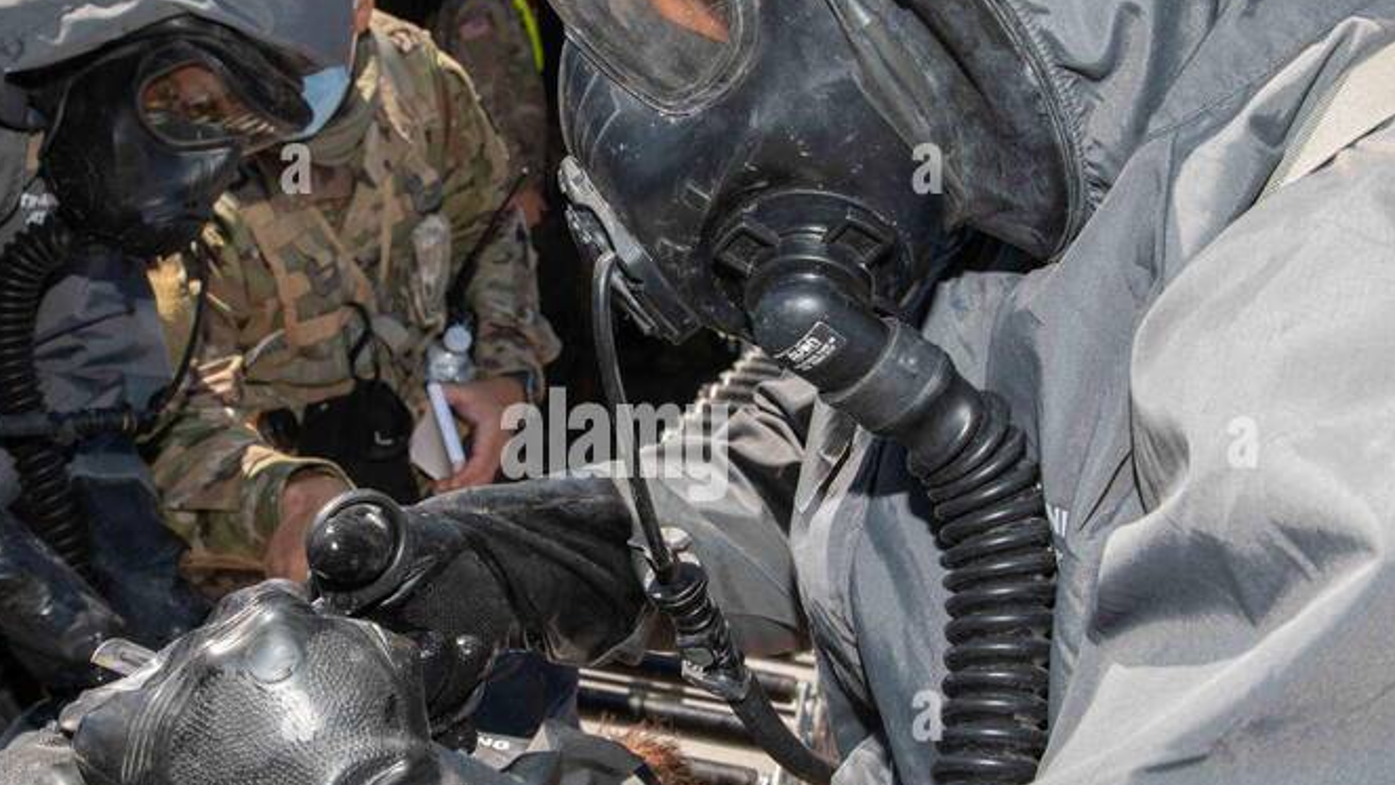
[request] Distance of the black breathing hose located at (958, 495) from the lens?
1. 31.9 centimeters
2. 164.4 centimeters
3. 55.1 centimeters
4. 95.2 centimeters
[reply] 4. 95.2 centimeters
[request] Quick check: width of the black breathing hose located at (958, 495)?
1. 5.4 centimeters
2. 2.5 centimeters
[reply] 1. 5.4 centimeters
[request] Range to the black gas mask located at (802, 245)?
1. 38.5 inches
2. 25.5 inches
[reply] 1. 38.5 inches
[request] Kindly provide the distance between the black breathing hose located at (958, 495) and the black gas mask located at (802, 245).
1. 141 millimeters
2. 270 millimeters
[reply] 1. 141 millimeters
